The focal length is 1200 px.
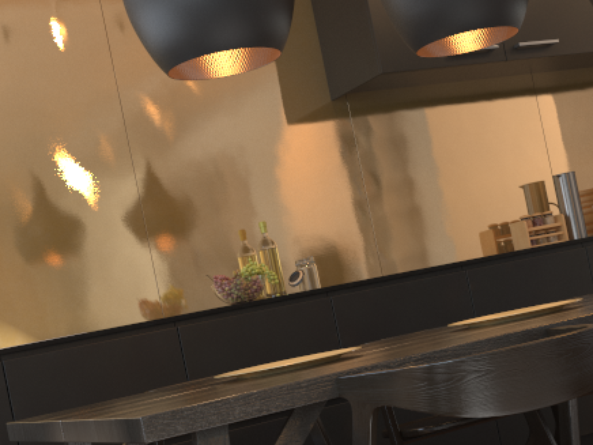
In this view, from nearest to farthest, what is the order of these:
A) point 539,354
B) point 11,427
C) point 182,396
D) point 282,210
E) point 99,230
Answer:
point 539,354, point 182,396, point 11,427, point 99,230, point 282,210

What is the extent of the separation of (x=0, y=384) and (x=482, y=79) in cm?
295

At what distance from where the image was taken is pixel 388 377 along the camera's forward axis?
211 centimetres

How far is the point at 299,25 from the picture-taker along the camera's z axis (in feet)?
18.1

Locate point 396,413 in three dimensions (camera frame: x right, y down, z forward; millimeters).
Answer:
(387, 737, 4609)

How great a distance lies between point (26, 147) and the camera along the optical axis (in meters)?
4.88

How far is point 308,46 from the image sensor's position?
5.51m

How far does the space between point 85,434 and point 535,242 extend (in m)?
3.67

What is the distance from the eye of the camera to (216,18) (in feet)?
8.86

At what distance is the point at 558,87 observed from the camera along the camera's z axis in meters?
6.10

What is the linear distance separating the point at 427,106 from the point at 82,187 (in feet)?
5.71

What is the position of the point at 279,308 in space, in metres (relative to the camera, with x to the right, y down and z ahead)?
(-0.06, 0.32, 4.47)

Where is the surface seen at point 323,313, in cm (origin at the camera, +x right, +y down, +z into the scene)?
(10, 35, 454)

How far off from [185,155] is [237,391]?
299 centimetres

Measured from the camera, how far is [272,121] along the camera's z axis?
5372mm

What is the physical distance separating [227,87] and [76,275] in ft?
3.54

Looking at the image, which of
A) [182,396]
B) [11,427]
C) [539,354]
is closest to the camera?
[539,354]

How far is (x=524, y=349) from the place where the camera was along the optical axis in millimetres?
2058

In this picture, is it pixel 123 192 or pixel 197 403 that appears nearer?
pixel 197 403

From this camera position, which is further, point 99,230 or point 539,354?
point 99,230

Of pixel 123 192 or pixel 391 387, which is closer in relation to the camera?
pixel 391 387

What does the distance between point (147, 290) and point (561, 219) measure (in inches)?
80.9

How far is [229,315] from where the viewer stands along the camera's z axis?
173 inches
